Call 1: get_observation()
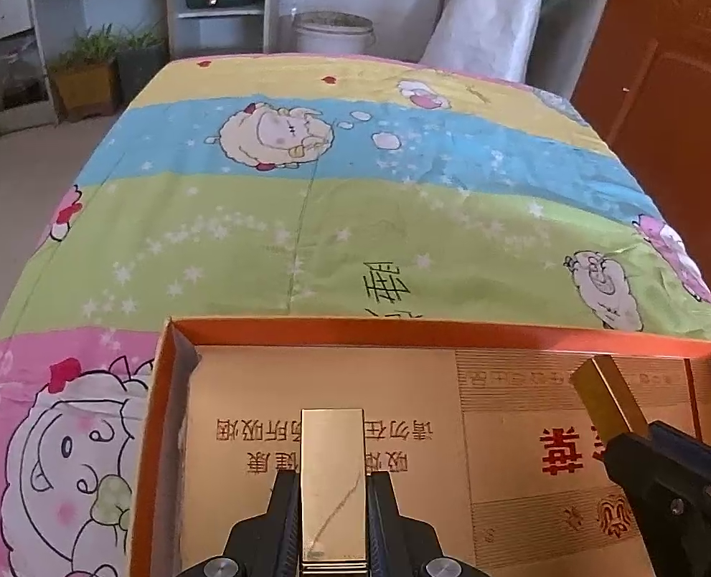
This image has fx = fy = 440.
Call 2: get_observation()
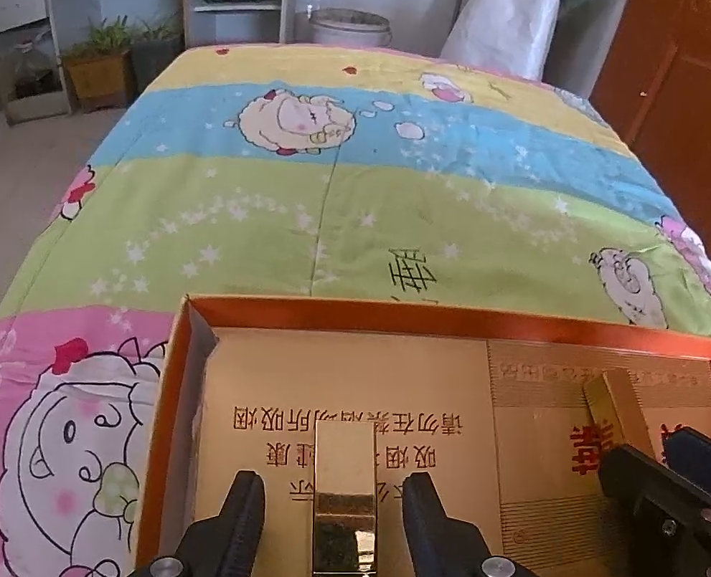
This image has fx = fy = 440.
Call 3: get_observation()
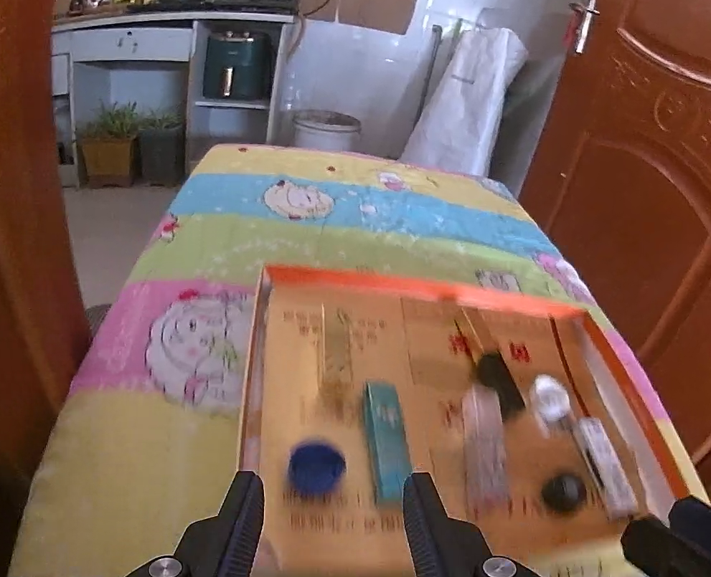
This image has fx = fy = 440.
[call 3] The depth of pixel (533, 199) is 110 cm.
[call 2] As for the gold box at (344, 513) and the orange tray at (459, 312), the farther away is the orange tray.
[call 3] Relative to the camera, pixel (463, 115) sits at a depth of 143 cm.
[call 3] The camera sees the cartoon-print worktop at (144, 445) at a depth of 22 cm.
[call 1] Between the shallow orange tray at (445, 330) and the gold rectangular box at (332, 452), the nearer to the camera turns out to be the gold rectangular box.
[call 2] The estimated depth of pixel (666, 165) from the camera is 63 cm.
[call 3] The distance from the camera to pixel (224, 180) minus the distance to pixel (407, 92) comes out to -145 cm.
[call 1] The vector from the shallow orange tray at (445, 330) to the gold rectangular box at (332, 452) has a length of 8 cm.
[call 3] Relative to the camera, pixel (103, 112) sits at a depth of 158 cm.
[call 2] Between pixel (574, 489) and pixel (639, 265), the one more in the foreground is pixel (574, 489).
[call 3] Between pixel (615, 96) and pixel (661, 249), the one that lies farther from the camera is pixel (615, 96).
